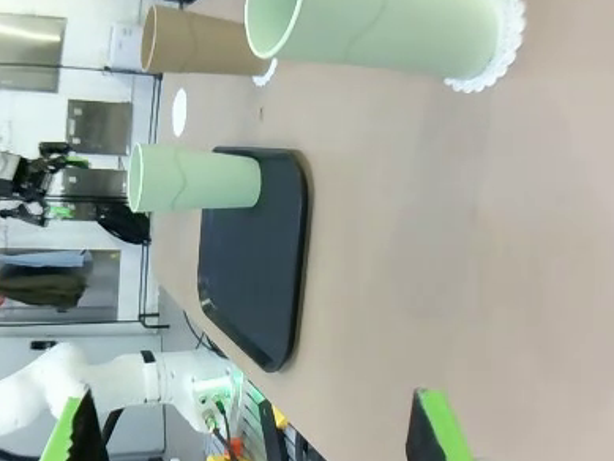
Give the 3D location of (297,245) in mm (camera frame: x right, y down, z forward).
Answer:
(-10, 16, 618)

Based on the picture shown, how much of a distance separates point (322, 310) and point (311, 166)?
0.154 metres

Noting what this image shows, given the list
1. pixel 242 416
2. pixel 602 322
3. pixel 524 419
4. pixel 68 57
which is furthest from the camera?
pixel 68 57

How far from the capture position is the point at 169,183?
2.161 ft

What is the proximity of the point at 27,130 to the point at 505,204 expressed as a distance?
426.6 cm

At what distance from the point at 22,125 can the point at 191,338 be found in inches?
81.00

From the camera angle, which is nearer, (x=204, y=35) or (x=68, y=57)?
(x=204, y=35)

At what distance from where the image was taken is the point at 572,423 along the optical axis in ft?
1.024

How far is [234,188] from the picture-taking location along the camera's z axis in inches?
27.89

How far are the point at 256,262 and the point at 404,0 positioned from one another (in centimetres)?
46.9

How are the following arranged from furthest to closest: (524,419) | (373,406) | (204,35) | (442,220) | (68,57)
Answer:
(68,57)
(204,35)
(373,406)
(442,220)
(524,419)

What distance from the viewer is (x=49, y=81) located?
12.983 feet

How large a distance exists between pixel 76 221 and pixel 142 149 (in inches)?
151.98

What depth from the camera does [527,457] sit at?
0.340m

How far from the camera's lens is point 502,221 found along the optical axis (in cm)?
37.6

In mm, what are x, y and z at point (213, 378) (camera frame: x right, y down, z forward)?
(-188, 303, 1139)

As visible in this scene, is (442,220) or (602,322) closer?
(602,322)

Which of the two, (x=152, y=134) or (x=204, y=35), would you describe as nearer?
(x=204, y=35)

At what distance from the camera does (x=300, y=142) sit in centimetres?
63.9

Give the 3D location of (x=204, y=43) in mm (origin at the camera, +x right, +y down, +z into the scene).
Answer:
(-119, -225, 656)

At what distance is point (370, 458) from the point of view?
498 millimetres

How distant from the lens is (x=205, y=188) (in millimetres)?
688

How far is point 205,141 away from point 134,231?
3446 millimetres
